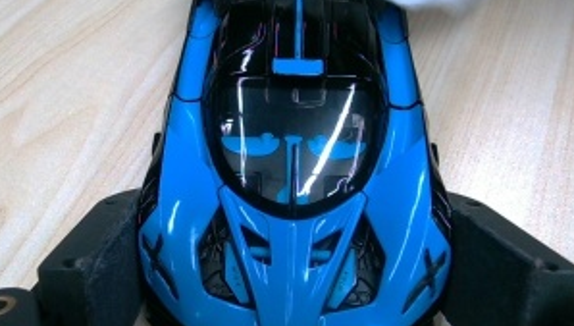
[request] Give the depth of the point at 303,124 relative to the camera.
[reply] approximately 8.8 centimetres
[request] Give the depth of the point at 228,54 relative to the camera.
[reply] approximately 9.6 centimetres
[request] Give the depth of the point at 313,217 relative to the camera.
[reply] approximately 8.0 centimetres
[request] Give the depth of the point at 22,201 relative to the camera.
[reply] approximately 11.3 centimetres
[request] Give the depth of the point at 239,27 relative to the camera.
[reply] approximately 9.9 centimetres
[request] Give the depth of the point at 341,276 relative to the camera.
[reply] approximately 7.6 centimetres
